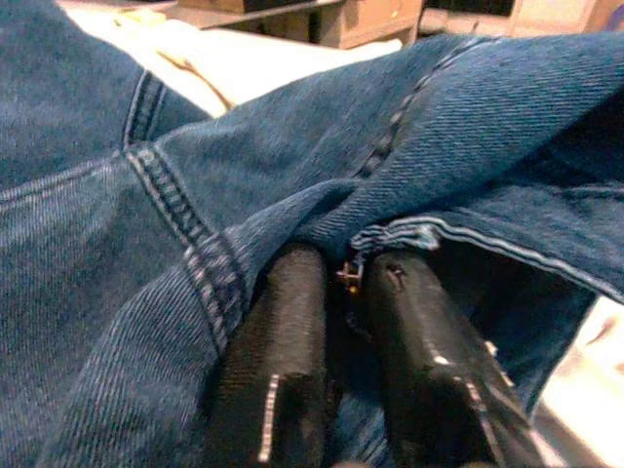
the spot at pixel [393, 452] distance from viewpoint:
0.07m
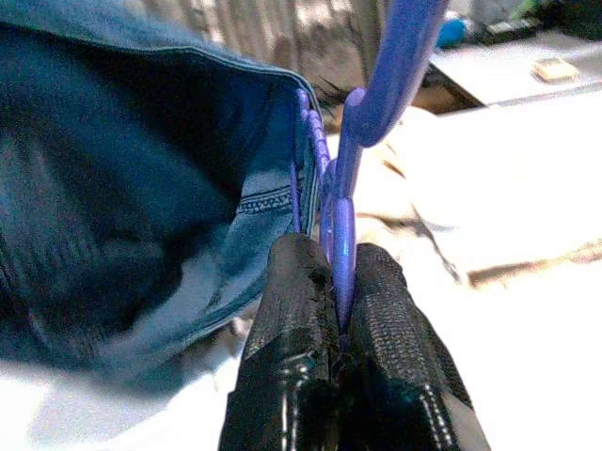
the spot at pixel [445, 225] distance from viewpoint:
0.28m
